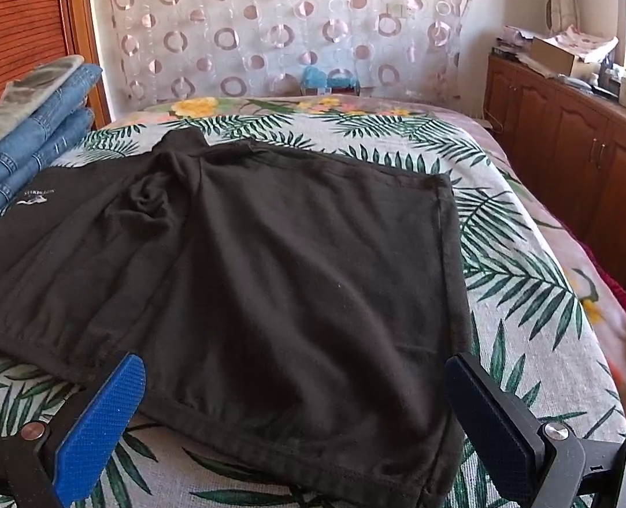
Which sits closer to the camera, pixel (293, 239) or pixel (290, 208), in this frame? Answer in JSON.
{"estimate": "pixel (293, 239)"}

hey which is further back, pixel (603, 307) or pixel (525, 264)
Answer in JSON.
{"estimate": "pixel (603, 307)"}

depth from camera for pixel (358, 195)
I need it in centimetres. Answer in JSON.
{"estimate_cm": 26.2}

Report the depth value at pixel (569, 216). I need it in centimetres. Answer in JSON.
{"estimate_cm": 119.2}

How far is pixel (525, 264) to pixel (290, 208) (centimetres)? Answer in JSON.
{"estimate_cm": 16.2}

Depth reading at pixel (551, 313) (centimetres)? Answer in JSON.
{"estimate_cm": 17.4}

